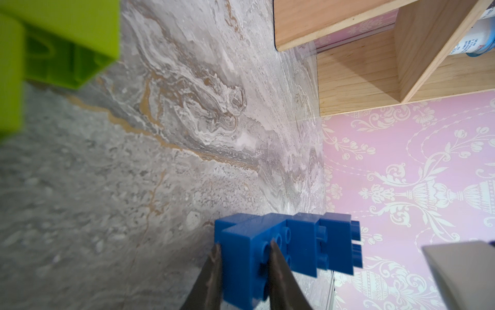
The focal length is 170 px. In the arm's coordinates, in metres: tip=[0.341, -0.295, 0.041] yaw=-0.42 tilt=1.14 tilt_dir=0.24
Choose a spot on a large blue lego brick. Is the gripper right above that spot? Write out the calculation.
Large blue lego brick: at (343, 228)
Spot straight below the gripper: (206, 240)
Gap right in the image ≈ 0.053 m
Gap up in the image ≈ 0.005 m
Image right, in the arm's axes = (cos(yaw), sin(yaw)) = (cos(-0.42), sin(-0.42)) = (0.913, -0.408)
Image up, in the arm's axes = (-sin(yaw), cos(yaw)) = (0.408, 0.913)
Move = gap right · image right + gap up · image up = 0.053 · (0.913, -0.408) + 0.005 · (0.408, 0.913) = (0.050, -0.017) m
Target = tip + move = (0.341, -0.295) + (0.050, -0.017) = (0.391, -0.312) m
Length of the move = √(0.050² + (-0.017)²) = 0.053 m
Lined up (within 0.02 m)? 0.053 ≥ 0.02, so no
